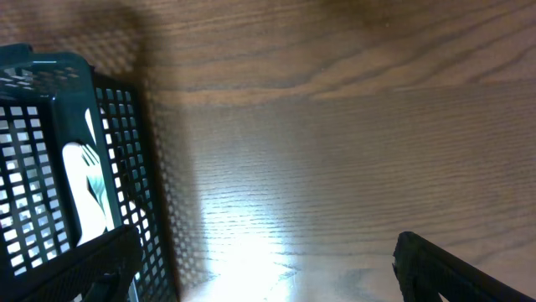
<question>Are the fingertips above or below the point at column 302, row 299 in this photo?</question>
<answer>Above</answer>
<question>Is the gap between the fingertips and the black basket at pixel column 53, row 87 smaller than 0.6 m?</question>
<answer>Yep</answer>
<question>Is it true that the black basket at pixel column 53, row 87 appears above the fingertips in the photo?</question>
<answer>Yep</answer>
